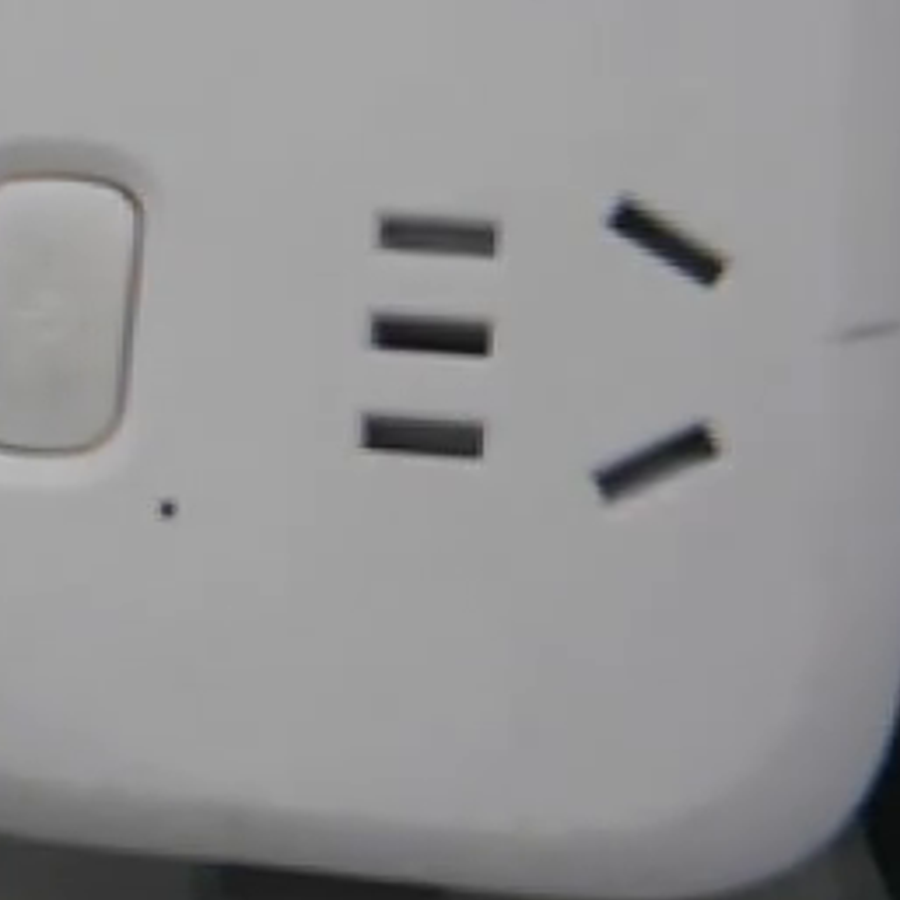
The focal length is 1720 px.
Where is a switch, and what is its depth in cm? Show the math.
Location: (57, 239)
Edges: (35, 448), (60, 180)
Apparent size = √((60 − 35)² + (448 − 180)²) = 269 px
Physical size ≈ 1.7 cm
Distance = focal length × physical size / apparent size = 1720 × 1.7 / 269 = 10.9 cm
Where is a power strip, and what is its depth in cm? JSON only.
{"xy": [355, 442], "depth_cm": 10.5}
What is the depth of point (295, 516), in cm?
10.4
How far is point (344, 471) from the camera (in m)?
0.104
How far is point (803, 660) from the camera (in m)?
0.100
